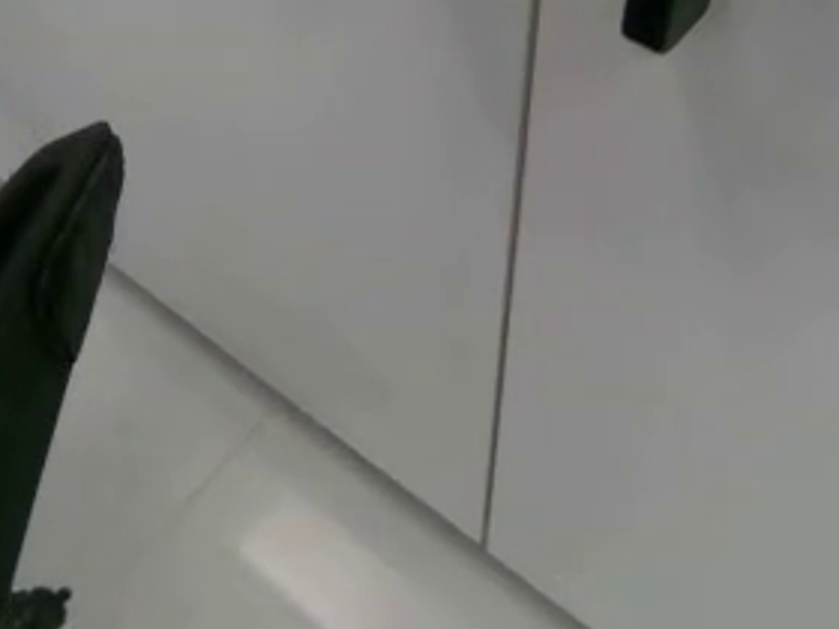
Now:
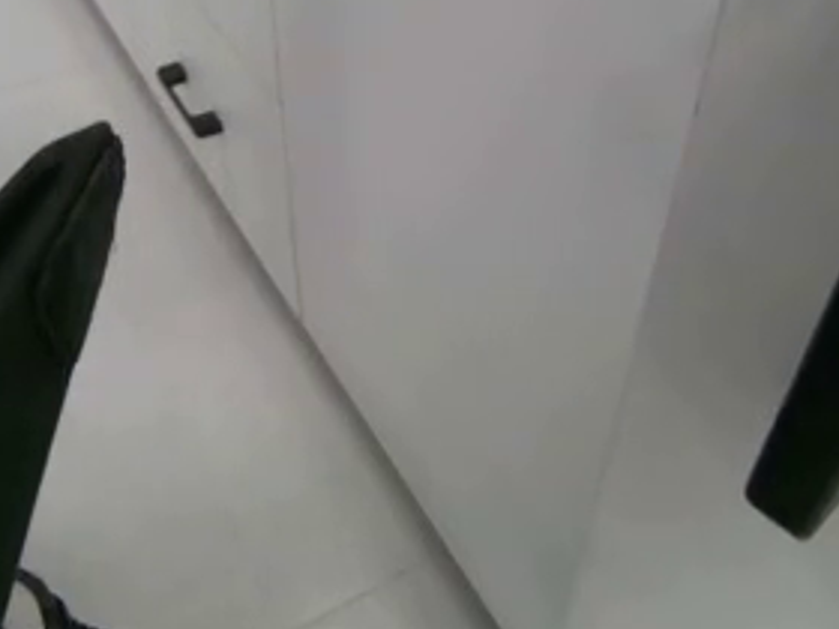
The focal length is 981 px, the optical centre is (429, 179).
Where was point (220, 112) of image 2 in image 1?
out of view
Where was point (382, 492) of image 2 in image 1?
[214, 362]
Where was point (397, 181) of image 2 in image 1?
[119, 81]
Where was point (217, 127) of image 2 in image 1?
out of view
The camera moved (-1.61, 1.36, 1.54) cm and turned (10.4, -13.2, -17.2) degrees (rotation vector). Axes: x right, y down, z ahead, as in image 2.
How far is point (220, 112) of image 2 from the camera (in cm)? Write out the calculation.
Same point in image 1: out of view, so can't triangulate
Depth ≈ 80.3 cm
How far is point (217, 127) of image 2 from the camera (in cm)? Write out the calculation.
Same point in image 1: out of view, so can't triangulate
Depth ≈ 81.4 cm
